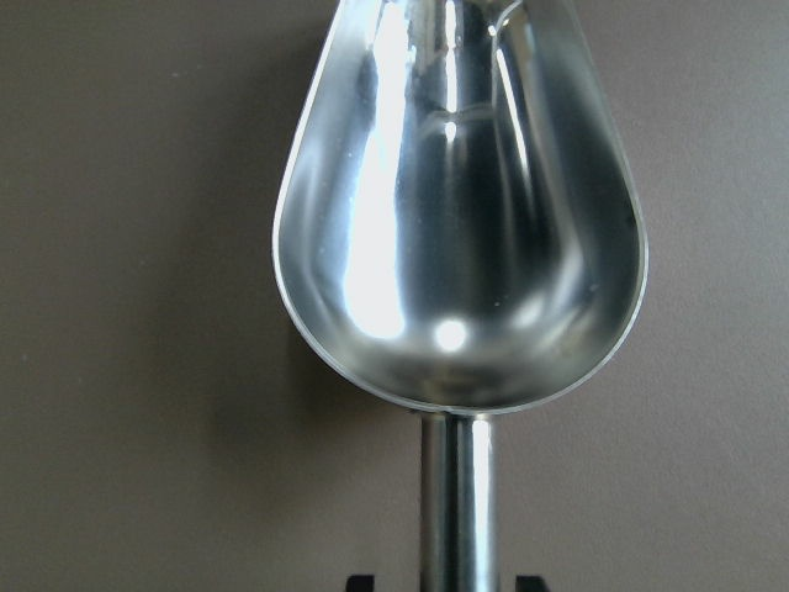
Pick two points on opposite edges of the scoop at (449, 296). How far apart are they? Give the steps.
Real span ≈ 9.8 cm
Endpoints: (282, 296), (641, 296)
Apparent span = 641 - 282 = 359 px
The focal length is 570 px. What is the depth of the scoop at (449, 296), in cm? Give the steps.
Depth = focal length × real span / apparent span = 570 × 9.8 / 359 = 15.6 cm
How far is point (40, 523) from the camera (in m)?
0.176
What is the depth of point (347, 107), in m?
0.157
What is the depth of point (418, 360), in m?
0.145
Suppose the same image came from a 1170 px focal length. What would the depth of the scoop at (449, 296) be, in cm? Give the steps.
Depth = focal length × real span / apparent span = 1170 × 9.8 / 359 = 31.9 cm
